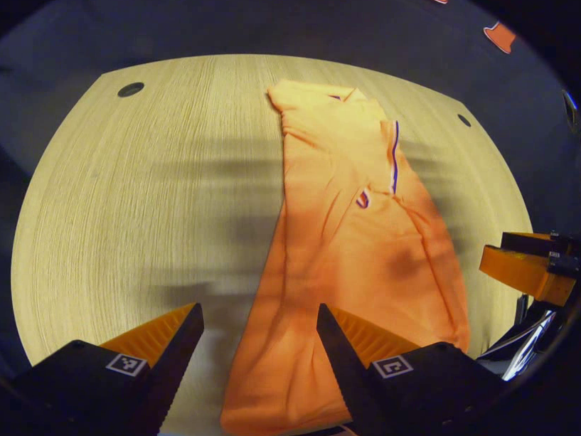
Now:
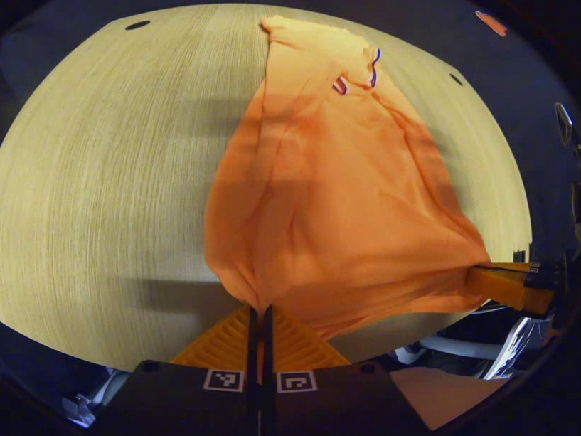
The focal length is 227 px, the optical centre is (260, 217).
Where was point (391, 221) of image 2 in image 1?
[407, 309]
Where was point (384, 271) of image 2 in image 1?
hidden
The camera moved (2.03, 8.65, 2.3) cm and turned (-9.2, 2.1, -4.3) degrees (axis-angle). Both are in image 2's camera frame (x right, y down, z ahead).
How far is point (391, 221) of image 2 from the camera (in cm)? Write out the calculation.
Same point in image 1: (407, 309)
Lens distortion: too large to triangulate
Depth by eye ≈ 18.6 cm
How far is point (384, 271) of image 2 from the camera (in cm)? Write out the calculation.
Same point in image 1: hidden, so can't triangulate
Depth by eye ≈ 17.2 cm
